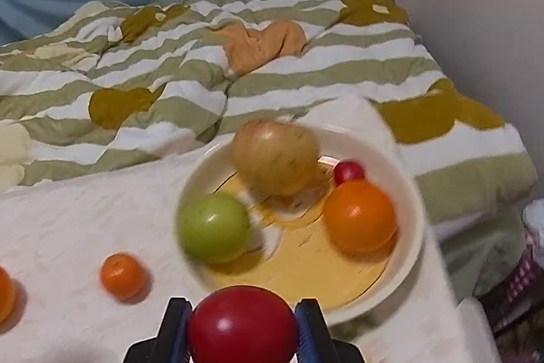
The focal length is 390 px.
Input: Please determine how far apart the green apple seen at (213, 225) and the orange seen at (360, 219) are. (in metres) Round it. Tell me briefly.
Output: The distance is about 0.10 metres.
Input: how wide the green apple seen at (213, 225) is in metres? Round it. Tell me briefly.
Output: Maybe 0.05 metres.
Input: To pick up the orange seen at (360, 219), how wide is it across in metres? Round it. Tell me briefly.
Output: Just about 0.05 metres.
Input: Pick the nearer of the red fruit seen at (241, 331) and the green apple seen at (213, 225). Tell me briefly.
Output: The red fruit is nearer the lens.
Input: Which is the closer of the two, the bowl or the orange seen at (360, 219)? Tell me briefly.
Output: The orange, I think.
